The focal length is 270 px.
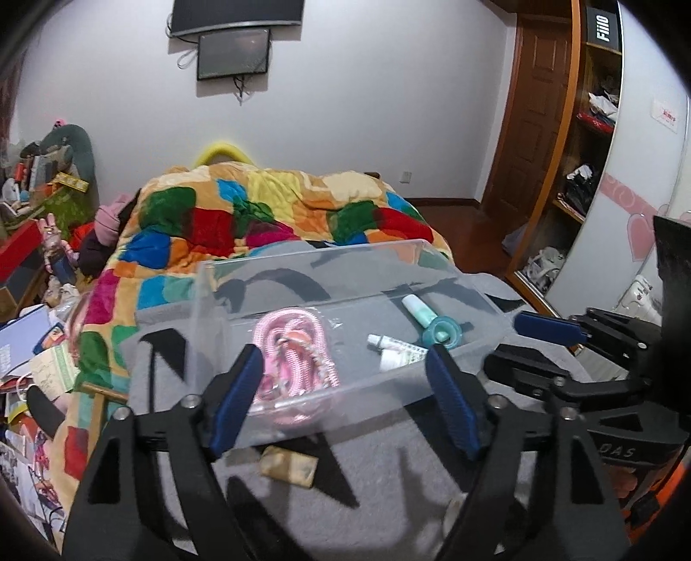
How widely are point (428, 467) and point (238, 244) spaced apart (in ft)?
2.071

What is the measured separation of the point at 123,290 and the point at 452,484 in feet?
1.930

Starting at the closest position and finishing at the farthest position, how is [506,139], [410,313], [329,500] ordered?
[329,500] → [410,313] → [506,139]

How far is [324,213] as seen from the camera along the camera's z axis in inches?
30.30

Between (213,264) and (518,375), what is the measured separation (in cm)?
25.6

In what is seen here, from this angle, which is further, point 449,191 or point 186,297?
point 449,191

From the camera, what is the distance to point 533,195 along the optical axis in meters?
1.615

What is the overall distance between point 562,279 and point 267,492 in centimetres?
147.5

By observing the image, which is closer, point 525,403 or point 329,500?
point 329,500

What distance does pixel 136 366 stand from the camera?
20.2 cm

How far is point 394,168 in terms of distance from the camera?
182.7cm

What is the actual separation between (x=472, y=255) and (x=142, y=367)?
177.3cm

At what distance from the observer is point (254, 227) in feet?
2.182

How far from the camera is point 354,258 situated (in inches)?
11.22

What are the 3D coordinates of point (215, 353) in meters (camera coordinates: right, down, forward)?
(-0.112, 0.063, 0.204)

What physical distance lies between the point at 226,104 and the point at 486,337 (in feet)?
5.301

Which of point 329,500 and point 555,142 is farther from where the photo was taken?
point 555,142

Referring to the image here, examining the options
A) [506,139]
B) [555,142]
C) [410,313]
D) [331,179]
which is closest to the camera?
[410,313]

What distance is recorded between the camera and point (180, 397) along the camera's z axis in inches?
7.38

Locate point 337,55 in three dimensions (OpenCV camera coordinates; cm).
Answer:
(-4.6, -133.6, 115.2)

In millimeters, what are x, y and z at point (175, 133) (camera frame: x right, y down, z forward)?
(-978, -842, 1119)

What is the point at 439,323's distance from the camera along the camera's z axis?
26.2cm

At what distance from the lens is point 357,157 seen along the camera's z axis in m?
1.679
